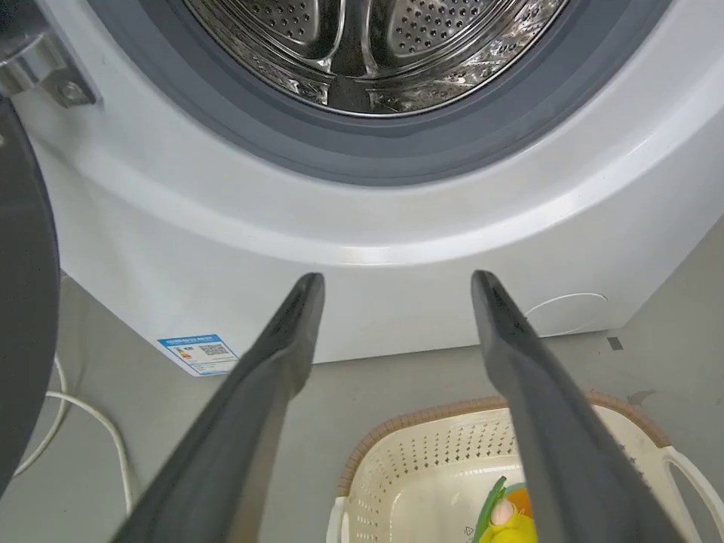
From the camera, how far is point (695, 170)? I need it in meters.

0.279 meters

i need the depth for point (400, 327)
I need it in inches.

17.7 inches

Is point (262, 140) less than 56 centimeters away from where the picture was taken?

Yes

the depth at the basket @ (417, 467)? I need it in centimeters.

40.3 centimeters

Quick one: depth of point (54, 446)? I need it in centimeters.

53.8 centimeters

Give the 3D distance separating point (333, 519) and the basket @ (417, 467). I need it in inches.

6.3 inches

